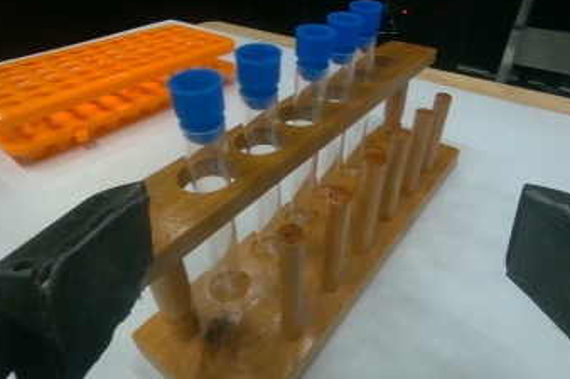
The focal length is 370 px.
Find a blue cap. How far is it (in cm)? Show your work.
Location: (258, 56)
Endpoints: (258, 44), (258, 108)
Size in pixels = 108 − 44 = 64 px
Real size ≈ 2.3 cm
Depth = focal length × real size ÷ size in pixels = 370 × 2.3 ÷ 64 = 13.3 cm
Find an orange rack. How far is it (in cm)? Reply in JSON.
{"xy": [46, 100], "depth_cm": 28.6}
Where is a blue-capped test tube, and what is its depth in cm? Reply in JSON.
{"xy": [193, 85], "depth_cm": 11.5}
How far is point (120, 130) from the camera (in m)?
0.342
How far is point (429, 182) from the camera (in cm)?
24.5
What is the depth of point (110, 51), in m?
0.388
